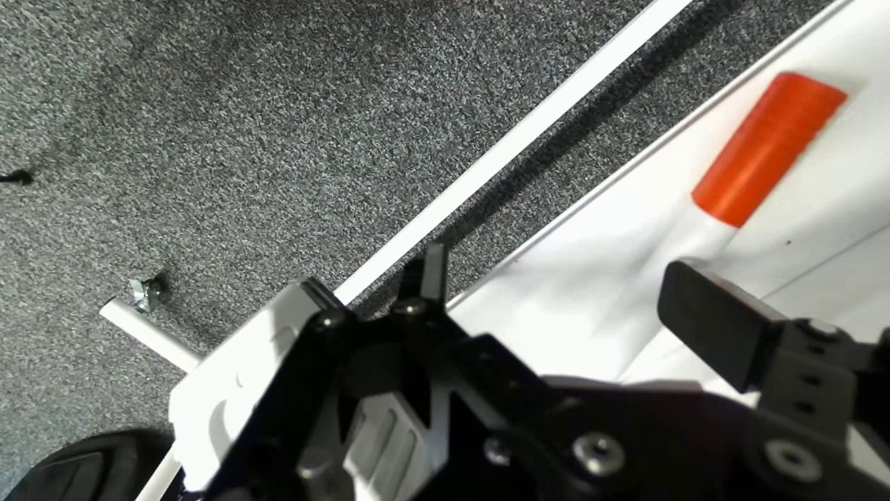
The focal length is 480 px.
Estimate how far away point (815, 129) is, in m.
0.140
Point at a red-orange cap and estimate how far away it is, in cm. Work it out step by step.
Location: (798, 103)
Edges: (740, 124), (791, 165)
Apparent size = √((791 - 740)² + (165 - 124)²) = 65 px
Actual size ≈ 1.9 cm
Distance from the camera = focal length × actual size / apparent size = 480 × 1.9 / 65 = 14.0 cm
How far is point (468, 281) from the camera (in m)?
0.961
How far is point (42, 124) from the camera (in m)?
0.869
